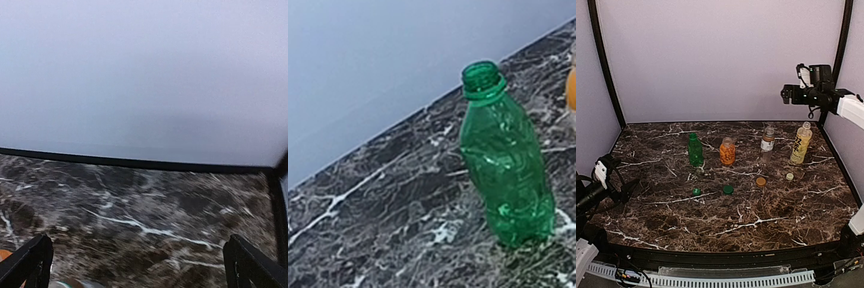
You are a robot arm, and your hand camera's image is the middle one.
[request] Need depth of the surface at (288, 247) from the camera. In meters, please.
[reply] 0.522m
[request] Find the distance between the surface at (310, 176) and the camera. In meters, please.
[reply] 0.681m
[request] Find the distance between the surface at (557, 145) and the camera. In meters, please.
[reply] 0.527m
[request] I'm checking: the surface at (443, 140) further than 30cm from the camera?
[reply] yes
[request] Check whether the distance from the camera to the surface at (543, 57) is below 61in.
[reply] yes
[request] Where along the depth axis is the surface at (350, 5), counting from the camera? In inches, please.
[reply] 25.4in
